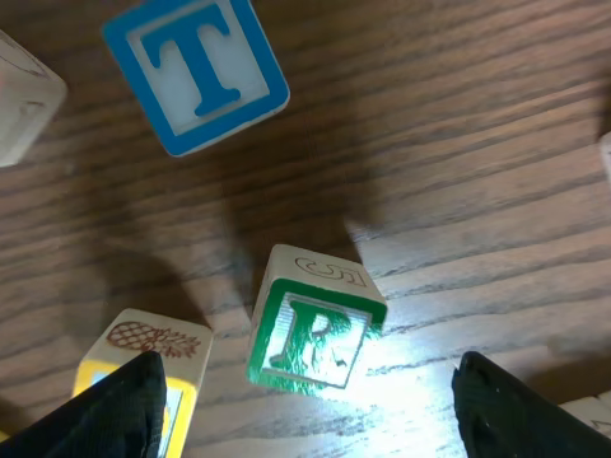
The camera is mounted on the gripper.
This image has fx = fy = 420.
(1) In standard image coordinates, is the x value of the yellow block at pixel (185, 401) less than half the image width?
1. no
2. yes
Solution: 2
(2) If you read the image row by row starting at the top edge, which of the yellow-faced cube at pixel (143, 331) or the yellow block at pixel (185, 401) comes up first?
1. the yellow-faced cube
2. the yellow block
Solution: 1
(3) Suppose the image is a map with north at the bottom. Is the yellow block at pixel (185, 401) north of the yellow-faced cube at pixel (143, 331)?
1. no
2. yes
Solution: 2
(4) The yellow-faced cube at pixel (143, 331) sits toward which compass direction, west or east, if this photo was taken with the camera level and looking south?
1. east
2. west
Solution: 1
